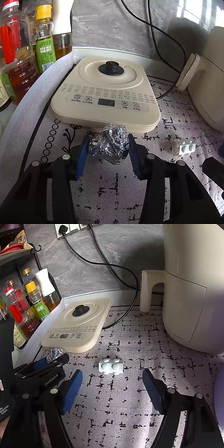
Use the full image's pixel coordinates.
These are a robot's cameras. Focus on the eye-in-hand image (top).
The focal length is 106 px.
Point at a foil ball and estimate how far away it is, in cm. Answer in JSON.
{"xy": [109, 144], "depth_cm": 10.0}
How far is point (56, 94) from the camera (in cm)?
15.3
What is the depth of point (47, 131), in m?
0.140
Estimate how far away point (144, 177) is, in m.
0.065
